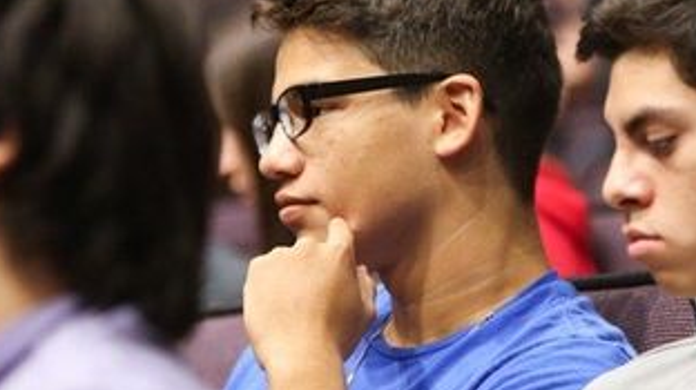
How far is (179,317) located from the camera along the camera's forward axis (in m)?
2.95

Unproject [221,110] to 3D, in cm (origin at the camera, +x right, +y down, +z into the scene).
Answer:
(-18, -12, 661)

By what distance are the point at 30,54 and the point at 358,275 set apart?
6.79 ft

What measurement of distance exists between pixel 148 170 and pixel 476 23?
245 cm

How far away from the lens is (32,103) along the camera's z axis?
111 inches

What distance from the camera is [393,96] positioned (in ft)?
17.1

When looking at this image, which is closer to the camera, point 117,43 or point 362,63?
point 117,43

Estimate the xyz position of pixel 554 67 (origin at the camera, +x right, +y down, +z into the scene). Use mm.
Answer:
(246, -151, 5484)

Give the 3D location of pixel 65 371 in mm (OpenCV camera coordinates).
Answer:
(-166, 104, 2718)

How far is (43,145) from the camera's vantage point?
285 cm

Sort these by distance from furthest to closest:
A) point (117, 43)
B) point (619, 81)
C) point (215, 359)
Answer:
point (215, 359), point (619, 81), point (117, 43)

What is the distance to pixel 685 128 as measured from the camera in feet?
14.6

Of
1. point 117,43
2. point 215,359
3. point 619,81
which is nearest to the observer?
point 117,43

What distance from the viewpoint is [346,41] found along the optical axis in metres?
5.27

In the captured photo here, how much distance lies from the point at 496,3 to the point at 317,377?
3.31ft

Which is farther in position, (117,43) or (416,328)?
(416,328)

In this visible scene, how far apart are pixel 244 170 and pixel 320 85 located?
1.43 metres

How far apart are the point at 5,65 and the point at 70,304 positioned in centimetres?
16

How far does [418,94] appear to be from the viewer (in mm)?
5229

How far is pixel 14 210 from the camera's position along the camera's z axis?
287 cm

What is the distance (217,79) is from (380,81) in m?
1.47

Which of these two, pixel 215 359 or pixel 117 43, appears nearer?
pixel 117 43

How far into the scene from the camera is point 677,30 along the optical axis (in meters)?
4.51
